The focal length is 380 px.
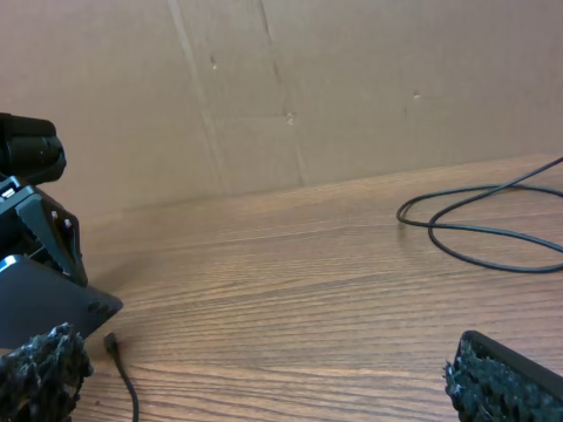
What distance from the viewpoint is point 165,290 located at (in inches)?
18.54

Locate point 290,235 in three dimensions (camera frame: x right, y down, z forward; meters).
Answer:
(0.012, 0.032, 0.518)

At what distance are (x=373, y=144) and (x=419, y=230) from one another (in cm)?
19.4

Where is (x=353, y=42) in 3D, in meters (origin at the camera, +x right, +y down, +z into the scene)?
(0.102, -0.239, 0.539)

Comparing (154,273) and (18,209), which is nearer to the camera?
(18,209)

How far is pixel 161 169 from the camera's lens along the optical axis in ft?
2.338

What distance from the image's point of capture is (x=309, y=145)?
0.624 meters

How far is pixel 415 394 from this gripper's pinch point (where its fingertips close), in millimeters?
224

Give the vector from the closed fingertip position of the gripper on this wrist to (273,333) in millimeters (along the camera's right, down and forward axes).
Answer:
(-5, 81, 265)

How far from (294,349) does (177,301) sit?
17.1 centimetres

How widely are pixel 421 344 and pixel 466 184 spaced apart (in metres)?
0.288

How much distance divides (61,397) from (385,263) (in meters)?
0.368

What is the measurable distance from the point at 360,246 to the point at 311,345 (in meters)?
0.154

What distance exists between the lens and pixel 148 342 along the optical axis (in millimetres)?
392

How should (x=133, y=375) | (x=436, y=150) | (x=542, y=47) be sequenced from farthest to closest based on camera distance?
1. (x=436, y=150)
2. (x=542, y=47)
3. (x=133, y=375)

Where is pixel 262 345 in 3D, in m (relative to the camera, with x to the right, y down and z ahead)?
(-0.018, 0.124, 0.352)

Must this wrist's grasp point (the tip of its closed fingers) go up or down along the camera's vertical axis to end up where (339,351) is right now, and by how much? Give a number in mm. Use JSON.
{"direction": "down", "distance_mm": 84}

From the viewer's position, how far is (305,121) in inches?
23.91

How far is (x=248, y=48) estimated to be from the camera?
0.577 metres

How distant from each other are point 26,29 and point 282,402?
73.7cm

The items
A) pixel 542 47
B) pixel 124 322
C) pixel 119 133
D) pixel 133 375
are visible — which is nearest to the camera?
pixel 133 375

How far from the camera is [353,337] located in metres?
0.333

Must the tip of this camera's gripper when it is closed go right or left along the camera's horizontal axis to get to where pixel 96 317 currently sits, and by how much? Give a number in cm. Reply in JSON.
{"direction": "left", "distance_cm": 16.7}

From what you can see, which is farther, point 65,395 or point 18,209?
point 18,209

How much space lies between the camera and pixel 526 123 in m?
0.534

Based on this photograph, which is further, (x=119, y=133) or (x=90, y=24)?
(x=119, y=133)

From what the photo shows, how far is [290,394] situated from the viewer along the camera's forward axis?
297mm
